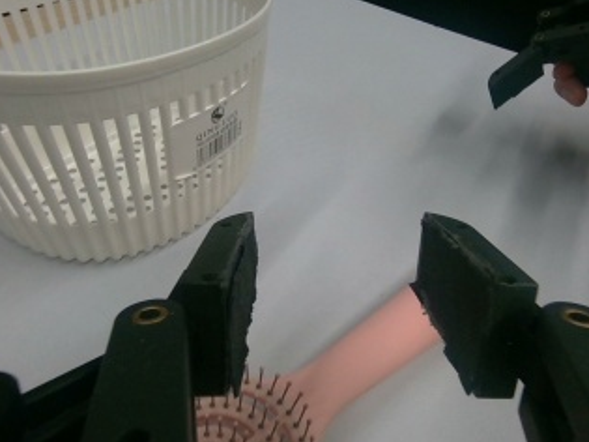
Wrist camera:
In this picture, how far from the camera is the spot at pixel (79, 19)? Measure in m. 0.237 metres or so.
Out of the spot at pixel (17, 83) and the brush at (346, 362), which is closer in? I'd say the spot at pixel (17, 83).
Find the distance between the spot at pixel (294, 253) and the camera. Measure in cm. Its depth is about 21.9 centimetres.
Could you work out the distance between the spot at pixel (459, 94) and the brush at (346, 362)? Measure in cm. Somewhere around 29.6 centimetres.
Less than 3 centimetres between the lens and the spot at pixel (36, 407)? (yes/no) no
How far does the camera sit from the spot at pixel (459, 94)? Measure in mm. It's 364 millimetres away.
